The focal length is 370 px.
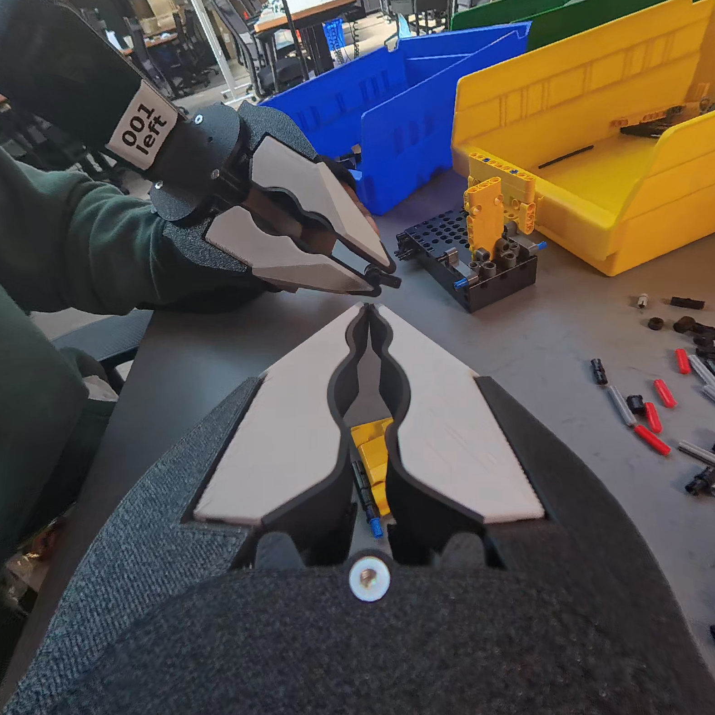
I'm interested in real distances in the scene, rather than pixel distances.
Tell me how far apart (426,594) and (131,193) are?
3744 mm

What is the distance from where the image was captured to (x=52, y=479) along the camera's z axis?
248 mm

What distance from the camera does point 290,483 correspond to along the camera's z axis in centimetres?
7.1

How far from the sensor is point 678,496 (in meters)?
0.159

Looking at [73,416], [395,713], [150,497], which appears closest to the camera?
[395,713]

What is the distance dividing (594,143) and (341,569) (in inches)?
19.37

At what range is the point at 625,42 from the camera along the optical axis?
326 mm

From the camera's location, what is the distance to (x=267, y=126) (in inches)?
7.51

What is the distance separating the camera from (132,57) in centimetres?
400.1

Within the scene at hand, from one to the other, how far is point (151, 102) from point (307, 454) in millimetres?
215

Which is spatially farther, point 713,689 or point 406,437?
point 406,437

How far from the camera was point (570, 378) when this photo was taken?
0.689 ft

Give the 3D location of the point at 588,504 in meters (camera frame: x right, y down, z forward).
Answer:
(0.042, 0.026, 0.065)

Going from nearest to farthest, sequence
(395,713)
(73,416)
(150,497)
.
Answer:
(395,713)
(150,497)
(73,416)

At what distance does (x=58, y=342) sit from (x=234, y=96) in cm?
487.2

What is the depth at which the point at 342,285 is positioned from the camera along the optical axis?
16.5cm

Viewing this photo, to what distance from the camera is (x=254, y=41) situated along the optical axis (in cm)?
279.3

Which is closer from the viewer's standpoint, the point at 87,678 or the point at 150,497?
the point at 87,678

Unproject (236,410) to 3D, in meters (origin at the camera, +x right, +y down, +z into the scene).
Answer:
(-0.028, 0.012, 0.087)

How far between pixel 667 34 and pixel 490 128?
19.6 centimetres

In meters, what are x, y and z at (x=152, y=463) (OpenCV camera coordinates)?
(-0.135, 0.069, 0.252)

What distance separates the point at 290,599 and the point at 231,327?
303 mm

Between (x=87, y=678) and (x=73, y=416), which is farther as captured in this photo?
(x=73, y=416)
